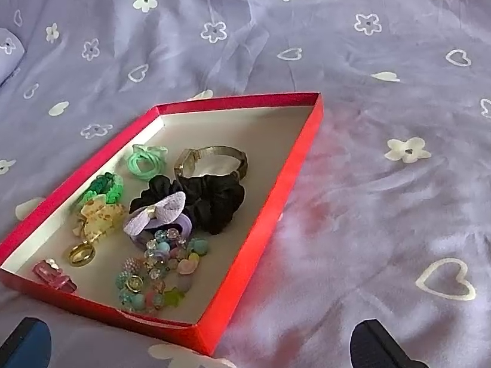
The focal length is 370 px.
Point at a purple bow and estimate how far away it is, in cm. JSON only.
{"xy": [161, 213], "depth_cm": 24.5}
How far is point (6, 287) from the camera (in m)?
0.26
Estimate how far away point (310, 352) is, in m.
0.16
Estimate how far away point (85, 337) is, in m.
0.17
